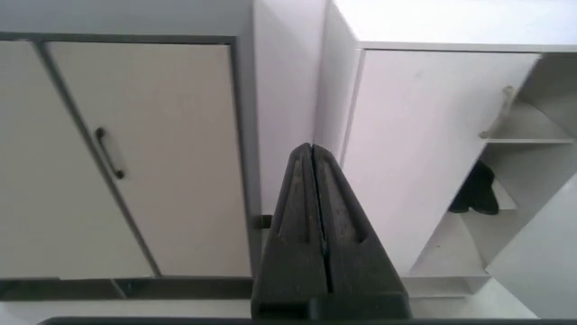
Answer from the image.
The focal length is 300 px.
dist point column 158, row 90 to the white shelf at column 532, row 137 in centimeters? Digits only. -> 81.8
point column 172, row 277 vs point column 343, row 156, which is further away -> point column 172, row 277
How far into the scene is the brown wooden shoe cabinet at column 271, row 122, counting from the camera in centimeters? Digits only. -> No brown wooden shoe cabinet in view
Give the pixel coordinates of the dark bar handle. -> column 105, row 153
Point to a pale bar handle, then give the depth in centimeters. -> column 504, row 112, 53.0 centimetres
